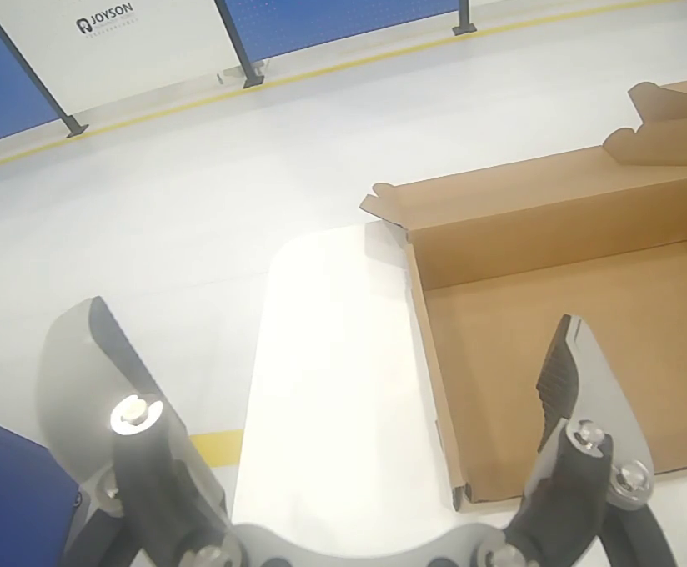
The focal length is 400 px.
**Question:** So how far away from us is the spot at pixel <210, 266> in this picture (feet)? Roughly is fine.
**Answer:** 6 ft

**Question:** Compare the depth of the spot at pixel <594, 389> and the spot at pixel <594, 50>; which is closer to the camera?
**Answer:** the spot at pixel <594, 389>

**Question:** i need the depth for the spot at pixel <298, 115>
(Unit: feet) Roughly is fine.
**Answer:** 8 ft

**Question:** The spot at pixel <303, 14> and the spot at pixel <532, 149>: which of them is farther from the lens?
**Answer:** the spot at pixel <303, 14>

